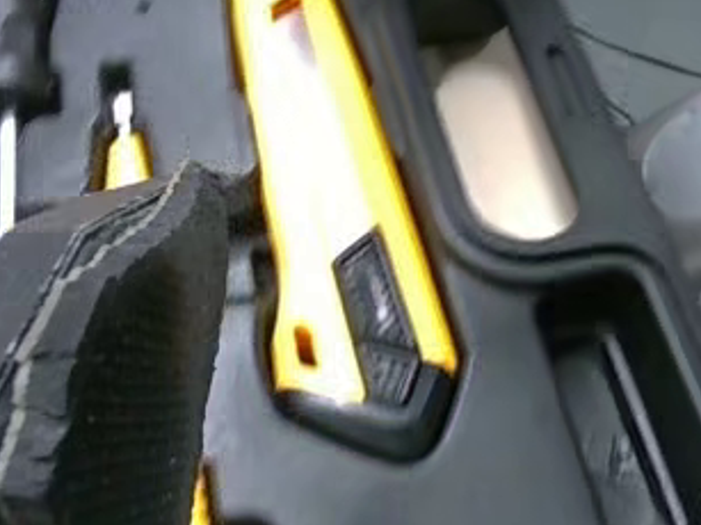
> When you look at this picture and think about how far things are from the camera, which would you say is nearer, the surface at 293,391 or the surface at 97,348?
the surface at 97,348
> When you look at this picture and think about how far things are from the camera, which would you say is nearer, the surface at 158,494 or the surface at 521,243?
the surface at 158,494
> When you look at this picture and think about how far things are from the camera, which would you say is nearer, the surface at 537,249 or the surface at 197,348?
the surface at 197,348
> Distance of the surface at 487,275 from the lens in inches? No need to be exact.
7 inches
> How far apart are the surface at 537,249 and the surface at 197,348 in real space, point to point in inches? No need to be exact.
5 inches
> Based on this photo, what's the distance between the surface at 97,348 and the surface at 487,275 in inches? No need to be exact.
5 inches
